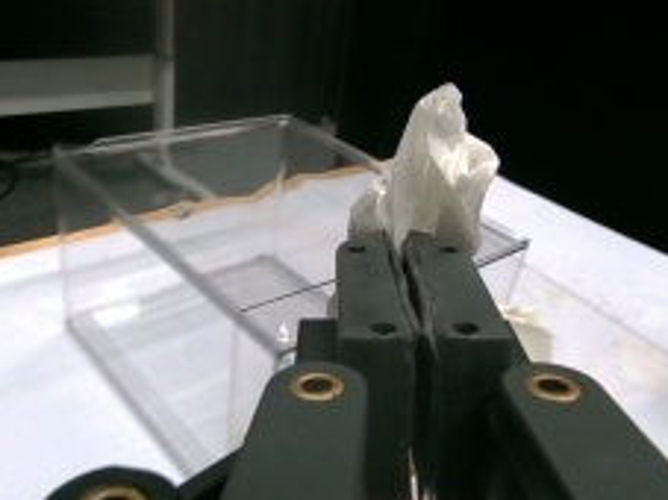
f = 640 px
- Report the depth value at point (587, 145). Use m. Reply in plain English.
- Point (587, 145) appears at a camera distance of 1.288 meters.
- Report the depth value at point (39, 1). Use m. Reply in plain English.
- Point (39, 1) appears at a camera distance of 1.737 meters.
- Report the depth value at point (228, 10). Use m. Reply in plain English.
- Point (228, 10) appears at a camera distance of 2.171 meters.
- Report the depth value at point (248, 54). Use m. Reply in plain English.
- Point (248, 54) appears at a camera distance of 2.294 meters.
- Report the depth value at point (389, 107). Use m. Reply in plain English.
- Point (389, 107) appears at a camera distance of 1.603 meters.
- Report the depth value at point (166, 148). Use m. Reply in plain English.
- Point (166, 148) appears at a camera distance of 0.358 meters.
